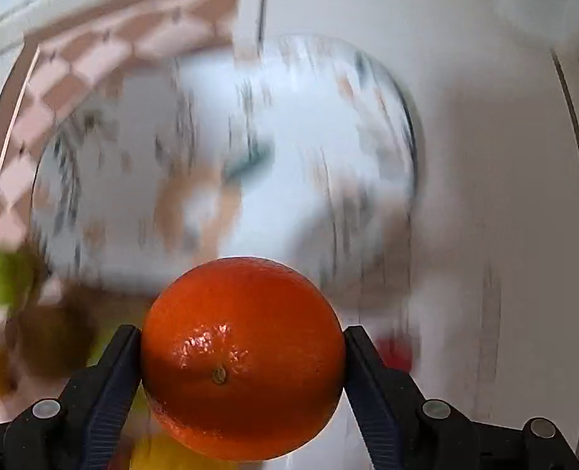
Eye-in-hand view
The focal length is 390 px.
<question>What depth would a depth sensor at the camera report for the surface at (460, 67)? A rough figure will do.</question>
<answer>approximately 23 centimetres</answer>
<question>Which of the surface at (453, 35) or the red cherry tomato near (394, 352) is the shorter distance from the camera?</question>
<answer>the red cherry tomato near (394, 352)</answer>
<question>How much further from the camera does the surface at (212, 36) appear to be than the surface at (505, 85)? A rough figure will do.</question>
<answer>approximately 7 centimetres</answer>
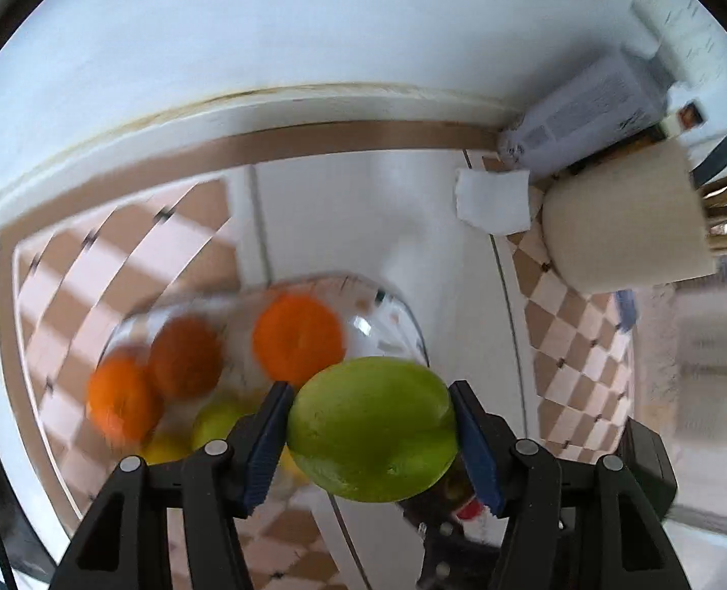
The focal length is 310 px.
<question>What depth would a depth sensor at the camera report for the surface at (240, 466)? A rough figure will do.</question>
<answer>approximately 7 centimetres</answer>
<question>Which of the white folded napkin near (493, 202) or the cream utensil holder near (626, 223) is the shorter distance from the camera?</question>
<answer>the cream utensil holder</answer>
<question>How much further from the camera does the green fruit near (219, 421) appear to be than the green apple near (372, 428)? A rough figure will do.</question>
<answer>approximately 10 centimetres</answer>
